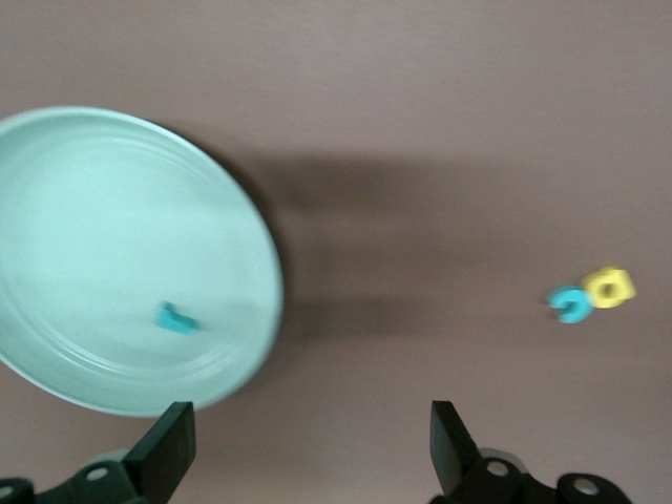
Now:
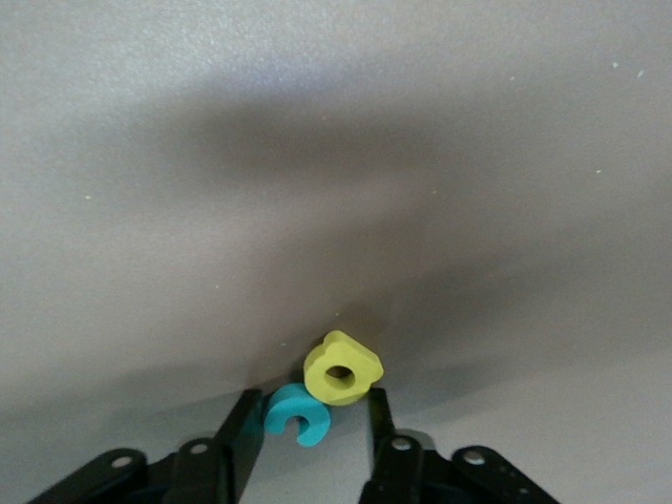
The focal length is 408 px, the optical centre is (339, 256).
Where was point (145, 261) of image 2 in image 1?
[556, 188]
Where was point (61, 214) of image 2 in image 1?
[538, 149]
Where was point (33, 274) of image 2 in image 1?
[503, 172]
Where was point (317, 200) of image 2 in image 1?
[652, 193]
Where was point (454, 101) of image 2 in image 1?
out of view
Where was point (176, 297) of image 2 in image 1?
[556, 213]
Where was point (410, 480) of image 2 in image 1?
on the gripper
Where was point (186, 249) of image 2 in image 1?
[578, 191]
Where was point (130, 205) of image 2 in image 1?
[571, 158]
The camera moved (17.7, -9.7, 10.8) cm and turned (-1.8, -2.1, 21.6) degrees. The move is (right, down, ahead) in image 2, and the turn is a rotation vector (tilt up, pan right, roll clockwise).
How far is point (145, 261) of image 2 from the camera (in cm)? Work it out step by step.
Match in image 1: (556, 188)
Lens distortion: small
With the camera's turn undone = (556, 188) rotated by (1.8, 2.1, -21.6) degrees = (533, 93)
Shift in x = 533 - 145 = 388 px
Pixels from centre = 533 - 339 = 194 px
Depth = (focal length * move right - pixels from centre * move ahead) / shift = (408 * 17.7 - 194 * 10.8) / 388 = (7221.6 - 2095.2) / 388 = 5126.4 / 388 = 13.2 cm
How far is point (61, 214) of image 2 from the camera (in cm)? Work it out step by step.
Match in image 1: (538, 149)
Lens distortion: small
With the camera's turn undone = (538, 149) rotated by (1.8, 2.1, -21.6) degrees = (501, 63)
Shift in x = 501 - 61 = 440 px
Pixels from centre = 501 - 339 = 162 px
Depth = (focal length * move right - pixels from centre * move ahead) / shift = (408 * 17.7 - 162 * 10.8) / 440 = (7221.6 - 1749.6) / 440 = 5472 / 440 = 12.4 cm
